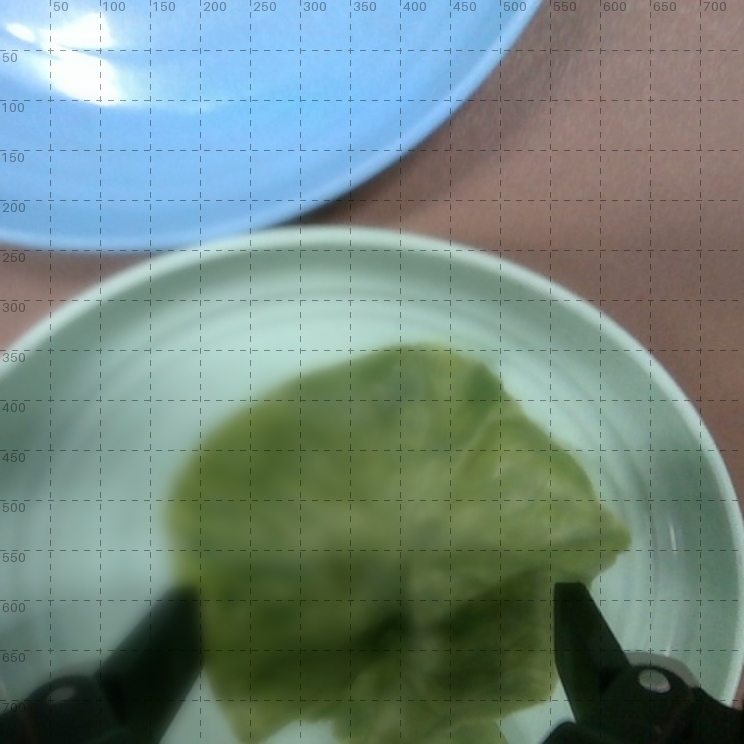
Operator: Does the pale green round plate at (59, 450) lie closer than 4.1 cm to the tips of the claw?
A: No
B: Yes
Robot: A
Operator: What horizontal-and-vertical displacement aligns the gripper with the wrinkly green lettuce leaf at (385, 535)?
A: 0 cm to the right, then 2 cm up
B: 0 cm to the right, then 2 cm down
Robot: A
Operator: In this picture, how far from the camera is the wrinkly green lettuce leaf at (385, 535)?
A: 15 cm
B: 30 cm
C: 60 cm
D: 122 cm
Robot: A
